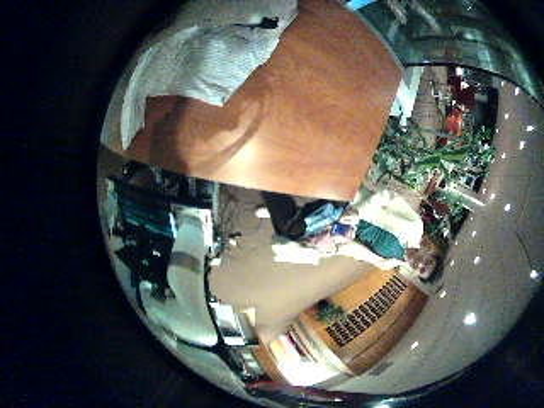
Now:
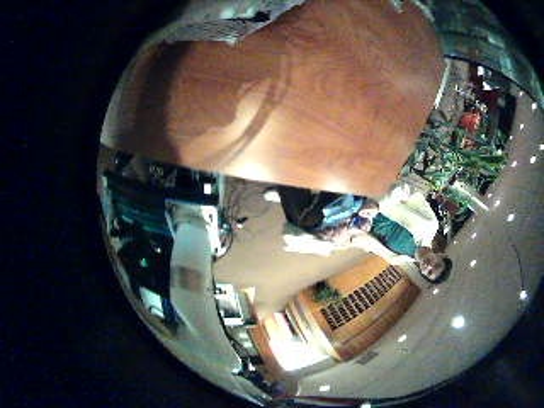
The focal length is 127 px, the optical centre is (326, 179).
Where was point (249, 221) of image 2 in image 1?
[242, 237]
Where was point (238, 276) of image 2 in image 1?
[237, 295]
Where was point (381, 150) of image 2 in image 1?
[337, 159]
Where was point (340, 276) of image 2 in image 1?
[342, 293]
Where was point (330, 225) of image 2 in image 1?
[313, 232]
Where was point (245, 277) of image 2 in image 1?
[244, 297]
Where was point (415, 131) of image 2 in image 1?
[372, 140]
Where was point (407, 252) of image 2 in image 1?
[394, 255]
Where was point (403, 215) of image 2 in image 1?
[385, 219]
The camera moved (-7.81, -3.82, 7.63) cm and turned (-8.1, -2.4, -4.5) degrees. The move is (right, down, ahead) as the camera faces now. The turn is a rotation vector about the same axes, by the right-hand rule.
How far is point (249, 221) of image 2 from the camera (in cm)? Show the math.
Same point in image 1: (242, 237)
Lens distortion: too large to triangulate
Depth by eye ≈ 108.8 cm
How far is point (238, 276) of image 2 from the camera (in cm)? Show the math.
Same point in image 1: (237, 295)
Lens distortion: too large to triangulate
Depth by eye ≈ 145.6 cm
